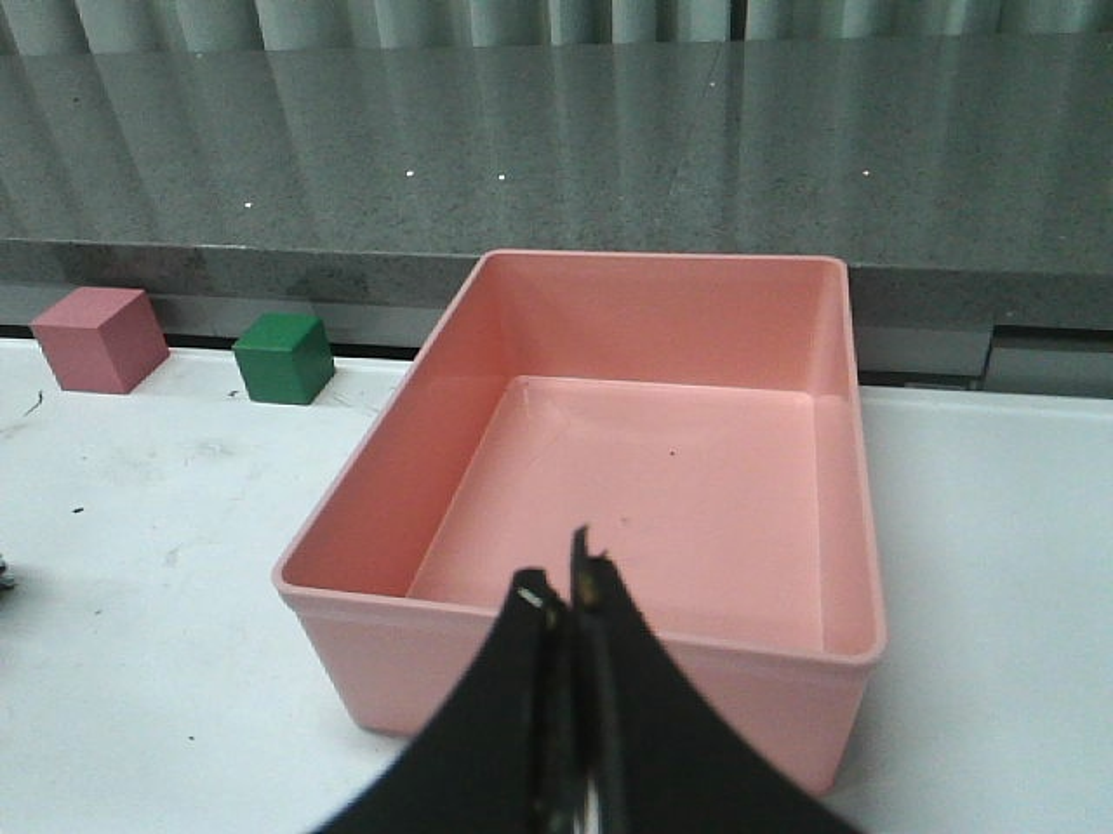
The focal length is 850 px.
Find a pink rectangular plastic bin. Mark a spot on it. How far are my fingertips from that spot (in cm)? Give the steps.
Where the fingertips would meet: pixel (573, 631), depth ≈ 11.7 cm
Pink rectangular plastic bin: pixel (663, 400), depth ≈ 59.9 cm
Forward = object depth - fingertip depth = 59.9 - 11.7 = 48.2 cm
Right of the fingertips ≈ 7.6 cm
Down from the fingertips ≈ -2.9 cm
Distance = sqrt(forward^2 + right^2 + down^2) = sqrt(48.2^2 + 7.6^2 + (-2.9)^2) = 48.9 cm
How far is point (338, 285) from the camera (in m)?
0.648
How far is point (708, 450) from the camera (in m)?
0.548
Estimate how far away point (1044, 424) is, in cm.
55.1
